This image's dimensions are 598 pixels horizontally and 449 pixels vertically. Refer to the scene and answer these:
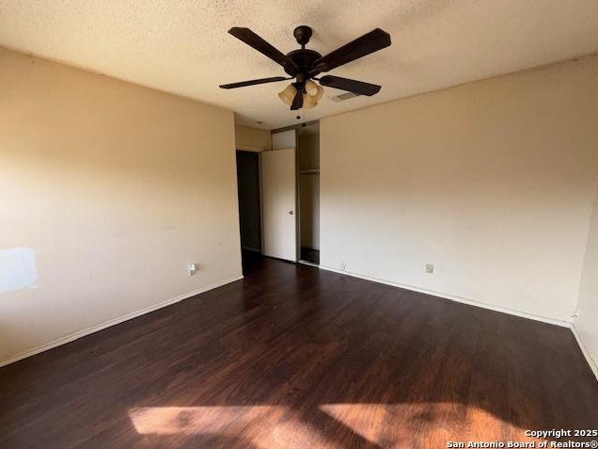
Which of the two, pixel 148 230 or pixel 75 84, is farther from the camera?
pixel 148 230

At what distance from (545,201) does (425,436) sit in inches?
92.7

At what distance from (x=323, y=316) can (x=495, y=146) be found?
8.17ft

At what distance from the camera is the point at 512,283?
2.64m

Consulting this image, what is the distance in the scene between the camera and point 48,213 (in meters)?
2.14

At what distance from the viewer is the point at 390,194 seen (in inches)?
132

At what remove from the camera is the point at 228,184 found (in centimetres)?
354

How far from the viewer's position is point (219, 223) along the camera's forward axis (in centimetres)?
349

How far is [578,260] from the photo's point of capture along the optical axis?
91.3 inches

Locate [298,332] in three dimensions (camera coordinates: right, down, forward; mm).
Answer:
(-4, 1026, 2410)

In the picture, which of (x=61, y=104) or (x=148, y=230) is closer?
(x=61, y=104)

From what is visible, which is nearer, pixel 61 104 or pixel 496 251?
pixel 61 104

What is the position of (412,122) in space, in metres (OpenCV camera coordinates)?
(1.38, -1.24, 3.09)

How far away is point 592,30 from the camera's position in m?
1.77

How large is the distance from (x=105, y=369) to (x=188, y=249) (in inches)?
57.1

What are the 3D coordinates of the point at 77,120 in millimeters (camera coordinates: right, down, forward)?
(-1954, -913, 2236)

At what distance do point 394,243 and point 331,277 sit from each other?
3.47 ft

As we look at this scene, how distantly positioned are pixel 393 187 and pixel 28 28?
3.54 meters

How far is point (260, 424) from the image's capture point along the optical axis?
1495mm

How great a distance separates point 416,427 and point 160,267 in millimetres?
2771

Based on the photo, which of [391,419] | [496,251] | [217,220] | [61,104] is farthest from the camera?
[217,220]

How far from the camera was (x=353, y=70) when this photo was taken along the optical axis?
2.31m

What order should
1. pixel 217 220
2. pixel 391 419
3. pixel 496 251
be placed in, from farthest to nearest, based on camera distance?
pixel 217 220, pixel 496 251, pixel 391 419
